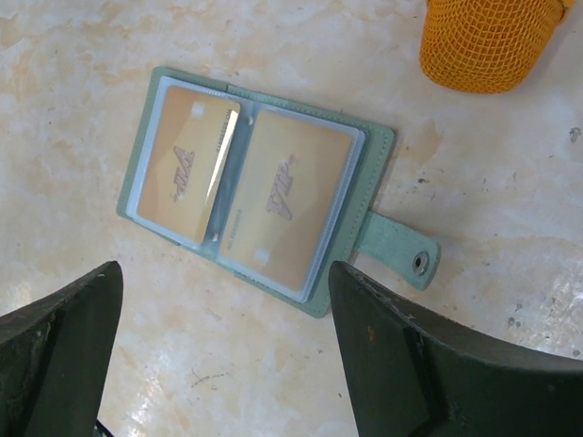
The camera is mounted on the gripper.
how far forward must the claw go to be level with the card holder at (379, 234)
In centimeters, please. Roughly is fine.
The remaining forward travel before the fingers are even with the card holder at (379, 234) is 4 cm.
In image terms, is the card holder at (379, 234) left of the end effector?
No
